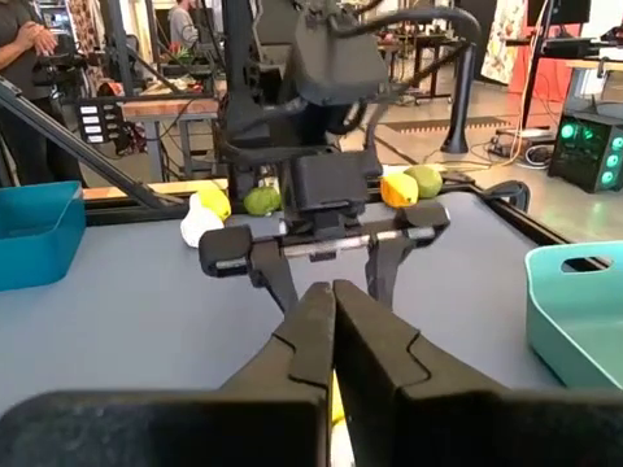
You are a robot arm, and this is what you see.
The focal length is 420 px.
> Looking at this photo, what's the depth of the spot at (369, 65)? Roughly is fine.
Depth: 27 cm.
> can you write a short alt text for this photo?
a robot gripper reaches over a grey tabletop in a busy workshop.
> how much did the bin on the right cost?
can't tell from the photo
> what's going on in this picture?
dark gripper fingers point across a grey work surface toward another robot arm, with colorful items and plastic bins around it and people in the background.
> For the spot at (496, 101) and the table @ (168, 305), whose distance to the camera is larger?
It would be the spot at (496, 101).
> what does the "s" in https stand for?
secure
